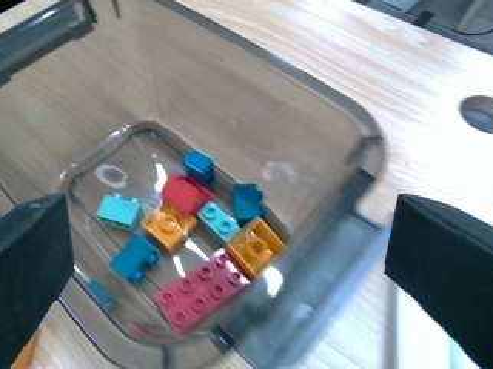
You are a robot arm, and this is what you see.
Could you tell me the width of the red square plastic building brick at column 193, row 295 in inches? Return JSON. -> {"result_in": 1.3}
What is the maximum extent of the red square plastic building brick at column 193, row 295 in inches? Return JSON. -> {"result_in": 2.3}
